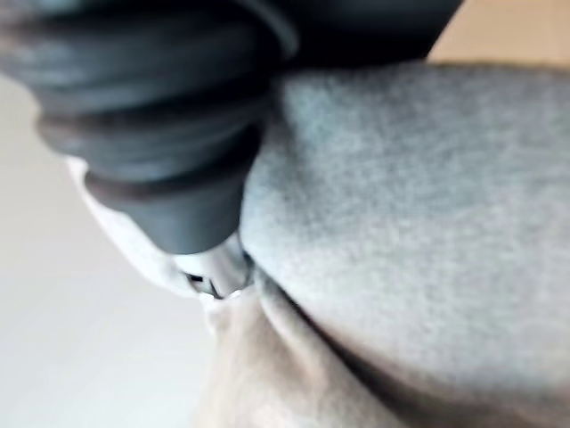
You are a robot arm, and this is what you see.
From the look of it, the spot at (338, 291) is 7.0 centimetres from the camera.
From the look of it, the spot at (527, 204) is 6.2 centimetres from the camera.
From the look of it, the spot at (421, 86) is 6.1 centimetres from the camera.
From the look of it, the spot at (346, 86) is 6.2 centimetres from the camera.
